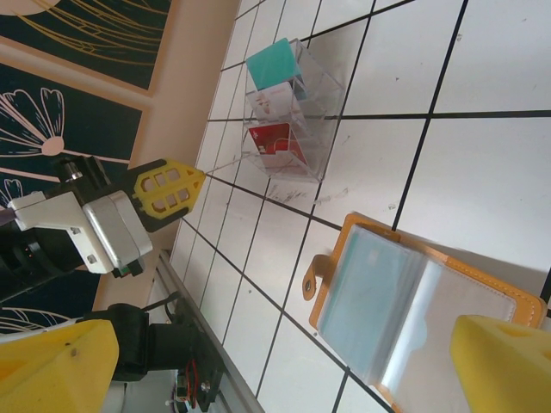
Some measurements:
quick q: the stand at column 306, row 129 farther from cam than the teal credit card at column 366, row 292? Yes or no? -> yes
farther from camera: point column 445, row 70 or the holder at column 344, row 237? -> holder at column 344, row 237
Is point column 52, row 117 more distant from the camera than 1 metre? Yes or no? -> no
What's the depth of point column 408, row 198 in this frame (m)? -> 0.243
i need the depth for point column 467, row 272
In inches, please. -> 7.4
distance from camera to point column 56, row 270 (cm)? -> 25.4
